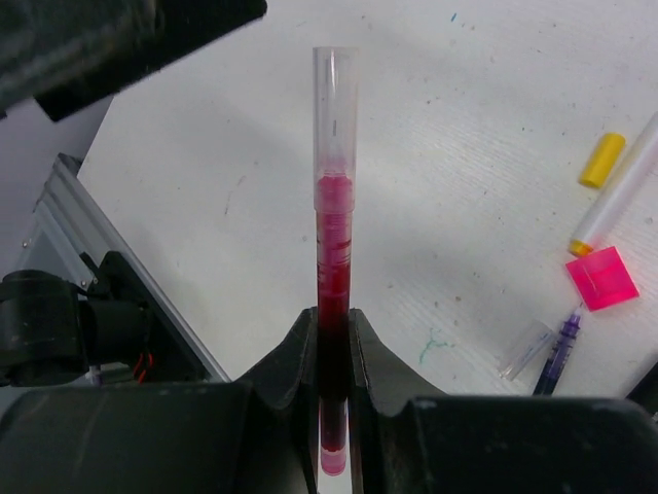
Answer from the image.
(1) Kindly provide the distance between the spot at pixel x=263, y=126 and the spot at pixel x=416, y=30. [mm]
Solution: It comes to 155 millimeters.
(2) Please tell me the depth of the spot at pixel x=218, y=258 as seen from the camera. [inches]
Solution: It's 15.3 inches away.
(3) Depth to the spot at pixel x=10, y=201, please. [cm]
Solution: I'd say 53.5 centimeters.
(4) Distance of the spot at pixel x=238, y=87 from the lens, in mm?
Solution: That's 396 millimeters.
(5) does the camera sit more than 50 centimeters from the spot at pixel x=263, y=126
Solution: No
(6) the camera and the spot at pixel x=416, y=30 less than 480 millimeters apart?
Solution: Yes
